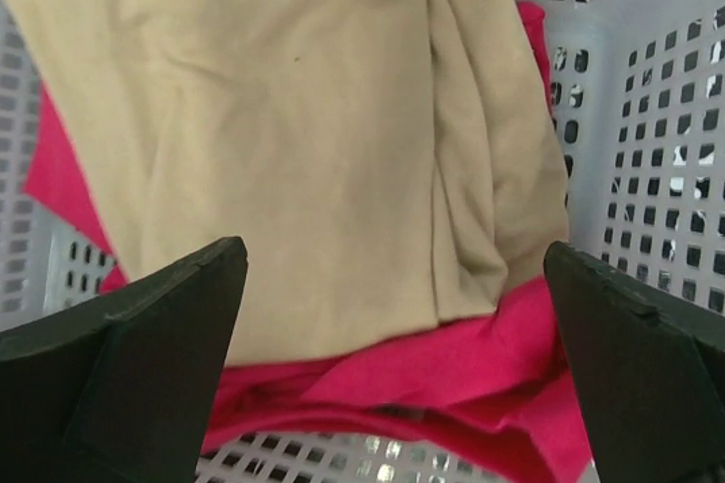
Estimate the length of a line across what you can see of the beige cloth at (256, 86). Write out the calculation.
Actual size ~ 20.1 cm
Opposite edges: (73, 140), (516, 11)
Size in pixels = sqrt((516 - 73)**2 + (140 - 11)**2) = 461 px
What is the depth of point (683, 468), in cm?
8.0
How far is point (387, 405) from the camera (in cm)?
22.1
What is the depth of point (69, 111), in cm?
23.5
